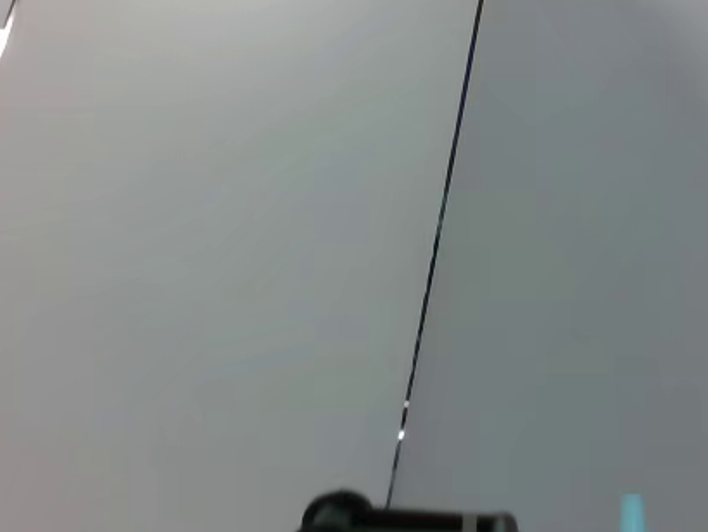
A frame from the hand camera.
the surface at (384, 465) → the surface at (194, 7) length - 0.42 meters
viewer distance to the surface at (311, 360) - 0.88 meters
the surface at (194, 7) depth - 0.88 meters
Euclidean distance the surface at (677, 197) to the surface at (420, 232) - 0.29 meters
measured depth of the surface at (420, 232) - 0.95 meters
